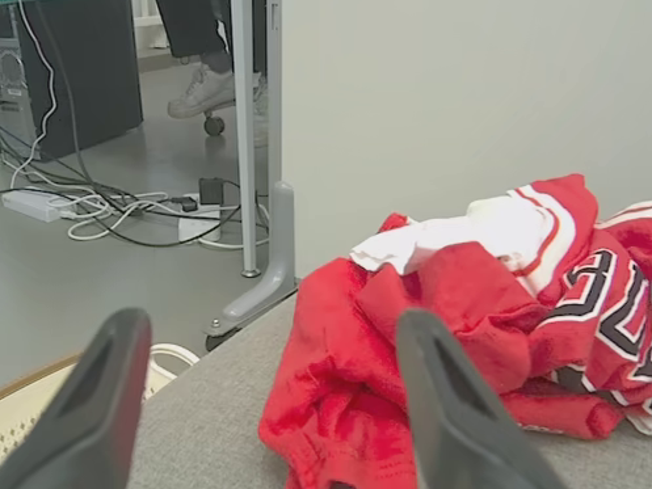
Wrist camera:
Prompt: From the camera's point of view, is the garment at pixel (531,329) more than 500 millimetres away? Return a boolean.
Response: false

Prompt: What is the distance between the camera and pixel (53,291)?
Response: 123.0 centimetres

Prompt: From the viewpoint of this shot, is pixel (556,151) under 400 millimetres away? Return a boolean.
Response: false

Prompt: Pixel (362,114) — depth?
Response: 92.5 centimetres

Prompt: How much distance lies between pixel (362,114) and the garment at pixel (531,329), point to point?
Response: 68.1 centimetres

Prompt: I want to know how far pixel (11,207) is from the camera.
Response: 162.3 centimetres

